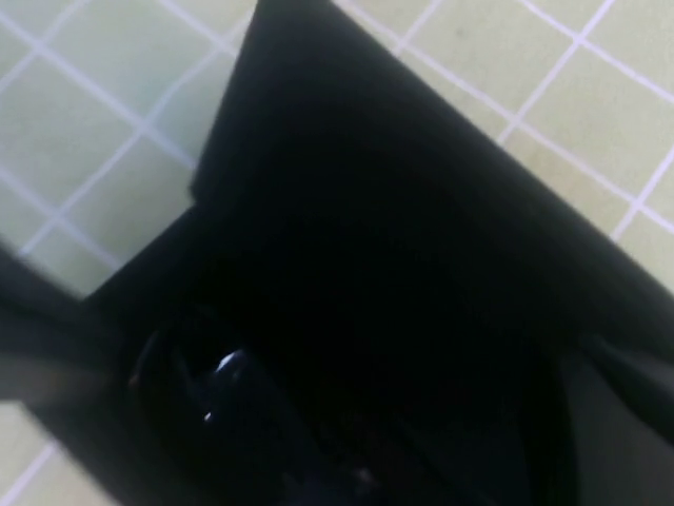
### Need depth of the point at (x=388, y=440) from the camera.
About 18.3 cm.

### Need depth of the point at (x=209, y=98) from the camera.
About 23.8 cm.

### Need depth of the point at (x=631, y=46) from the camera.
About 24.1 cm.

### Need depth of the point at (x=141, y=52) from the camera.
About 24.4 cm.

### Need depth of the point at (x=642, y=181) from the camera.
About 22.7 cm.

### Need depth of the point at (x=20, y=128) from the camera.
About 23.7 cm.

